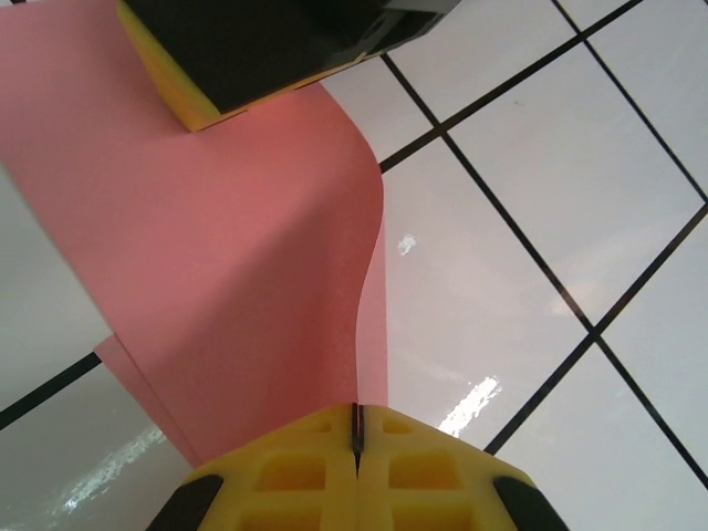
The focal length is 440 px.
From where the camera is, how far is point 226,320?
13.2 cm

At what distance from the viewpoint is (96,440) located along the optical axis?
11.7 cm

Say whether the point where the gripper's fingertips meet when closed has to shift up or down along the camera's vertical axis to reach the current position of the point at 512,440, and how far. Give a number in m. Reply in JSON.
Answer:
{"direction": "down", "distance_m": 0.026}

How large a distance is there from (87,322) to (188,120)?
0.065 meters

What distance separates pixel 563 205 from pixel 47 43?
0.193m

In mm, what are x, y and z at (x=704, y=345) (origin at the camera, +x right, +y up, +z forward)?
(150, -33, 185)

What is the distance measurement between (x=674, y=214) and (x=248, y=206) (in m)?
0.189

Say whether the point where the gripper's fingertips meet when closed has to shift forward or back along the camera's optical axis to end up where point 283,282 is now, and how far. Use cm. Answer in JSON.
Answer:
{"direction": "forward", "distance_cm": 4.6}

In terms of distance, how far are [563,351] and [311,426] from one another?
0.121 meters

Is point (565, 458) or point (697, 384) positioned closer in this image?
point (565, 458)

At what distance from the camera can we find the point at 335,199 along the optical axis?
15.1 centimetres

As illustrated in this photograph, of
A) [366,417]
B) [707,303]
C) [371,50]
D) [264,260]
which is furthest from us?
[707,303]

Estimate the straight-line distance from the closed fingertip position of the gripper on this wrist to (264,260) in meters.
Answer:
0.065

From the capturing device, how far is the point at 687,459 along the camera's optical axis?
16.8cm

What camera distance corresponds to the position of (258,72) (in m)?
0.099

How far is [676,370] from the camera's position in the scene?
177 millimetres

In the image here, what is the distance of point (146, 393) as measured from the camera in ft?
0.402

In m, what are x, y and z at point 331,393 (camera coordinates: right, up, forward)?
(-0.006, -0.039, 0.137)

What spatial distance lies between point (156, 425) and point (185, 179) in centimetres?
7.4

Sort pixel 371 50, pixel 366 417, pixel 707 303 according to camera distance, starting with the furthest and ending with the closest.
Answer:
pixel 707 303 → pixel 371 50 → pixel 366 417

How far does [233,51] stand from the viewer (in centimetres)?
9.8

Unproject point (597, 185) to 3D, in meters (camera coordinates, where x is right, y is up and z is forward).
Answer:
(0.107, 0.036, 0.188)

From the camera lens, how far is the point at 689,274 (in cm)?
19.2

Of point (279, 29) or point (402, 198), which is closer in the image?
point (279, 29)

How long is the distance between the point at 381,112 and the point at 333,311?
7.8 cm

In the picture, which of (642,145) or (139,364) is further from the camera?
(642,145)

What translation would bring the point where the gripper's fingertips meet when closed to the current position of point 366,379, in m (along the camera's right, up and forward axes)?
(0.003, -0.002, 0.047)
